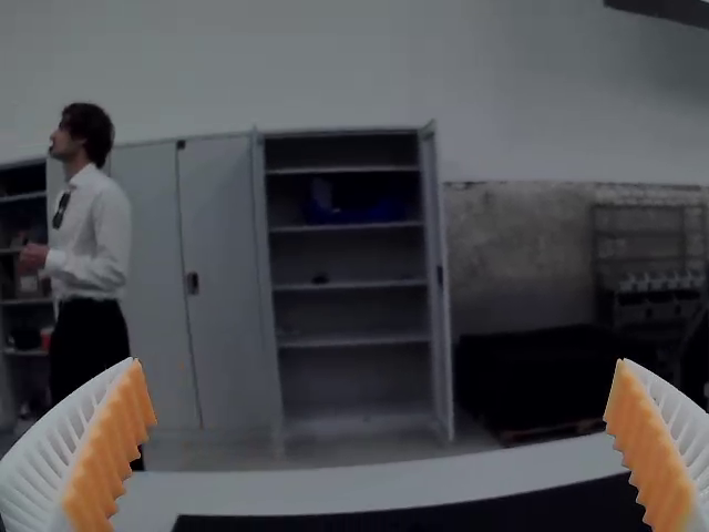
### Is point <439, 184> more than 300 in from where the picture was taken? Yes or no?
No

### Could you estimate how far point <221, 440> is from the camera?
I'd say 357.2 cm.

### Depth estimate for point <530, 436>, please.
It's about 333.6 cm away.

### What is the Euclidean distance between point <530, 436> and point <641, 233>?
My estimate is 191.5 cm.

